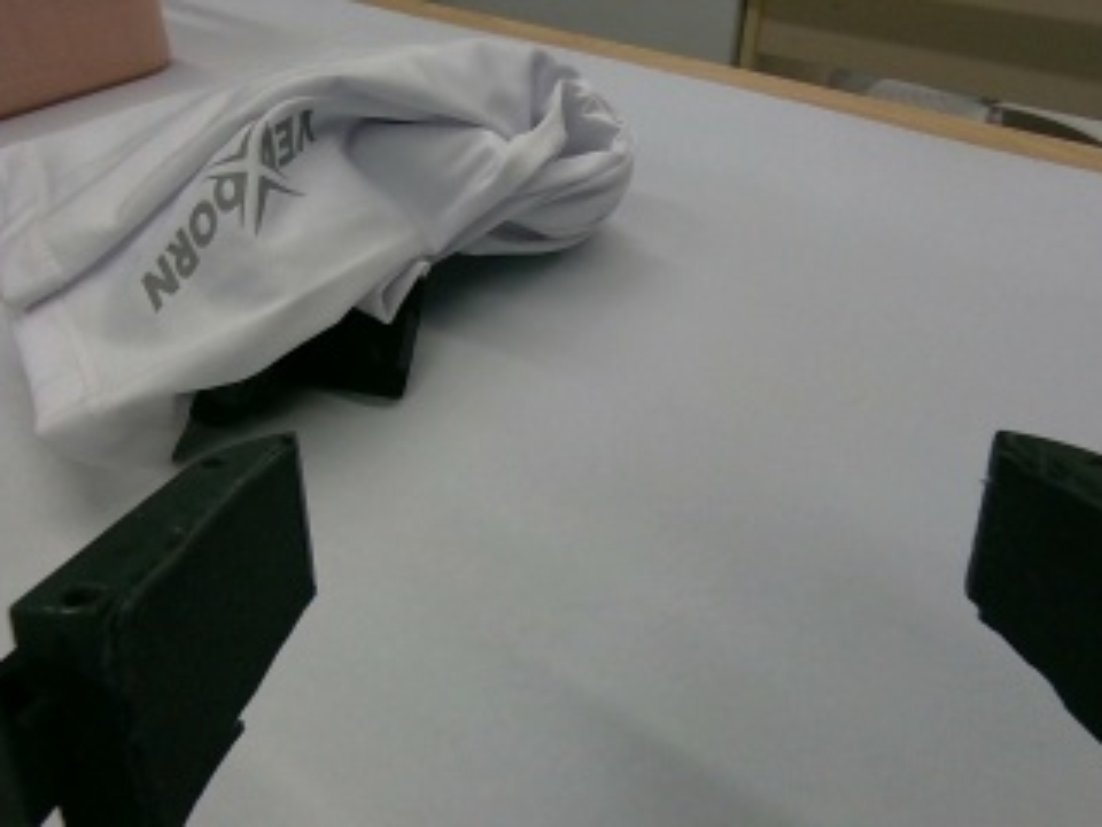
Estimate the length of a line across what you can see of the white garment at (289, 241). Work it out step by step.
True size ≈ 18.0 cm
Endpoints: (16, 324), (629, 138)
Size in the image = √((629 - 16)² + (324 - 138)²) = 641 px
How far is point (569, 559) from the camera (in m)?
0.178
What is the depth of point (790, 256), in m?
0.283
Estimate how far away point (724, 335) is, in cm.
24.6
